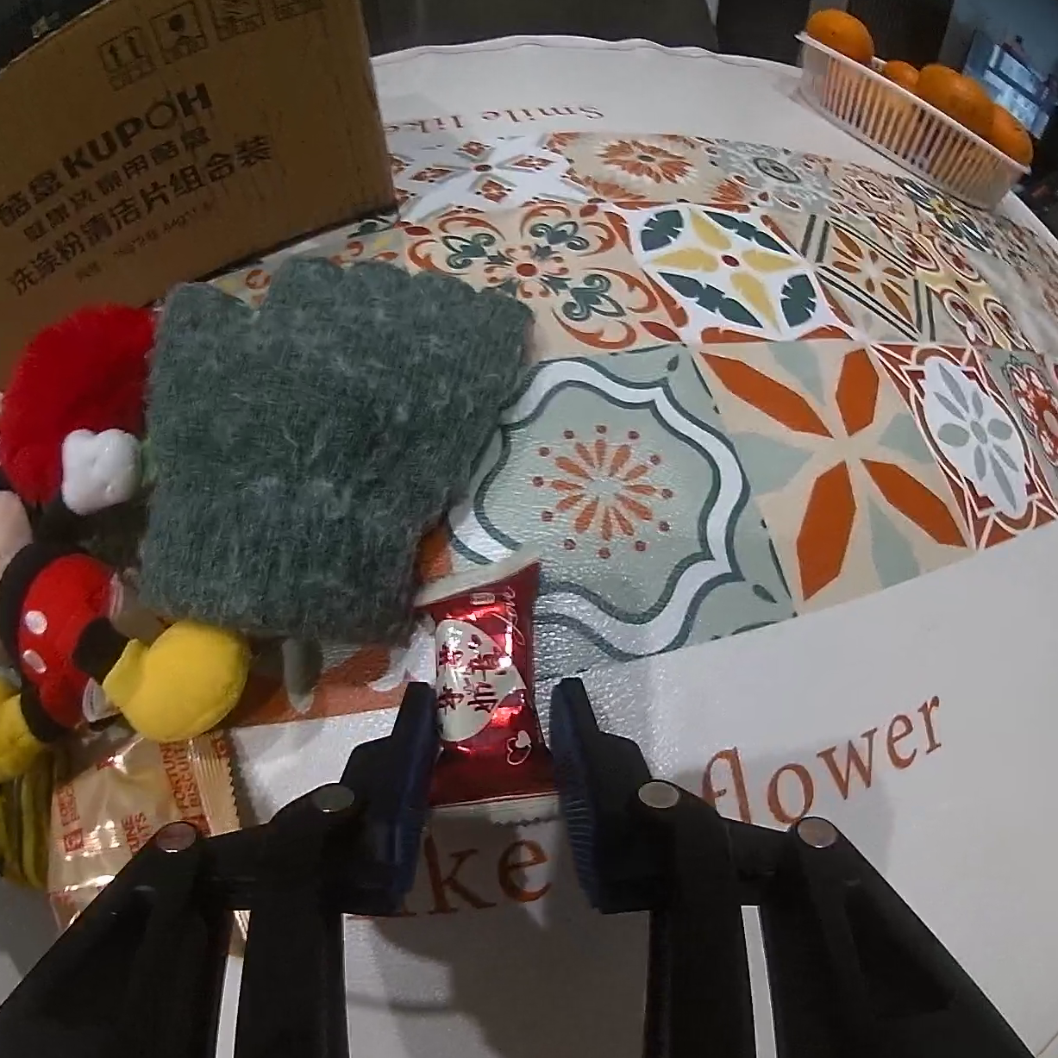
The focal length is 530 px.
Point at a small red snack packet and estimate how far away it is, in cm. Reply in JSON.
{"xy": [495, 753], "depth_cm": 11.2}
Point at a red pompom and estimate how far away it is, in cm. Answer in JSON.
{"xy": [84, 371], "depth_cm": 11.8}
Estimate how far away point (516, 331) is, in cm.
15.1
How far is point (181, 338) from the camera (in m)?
0.104
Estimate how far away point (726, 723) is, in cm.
12.5
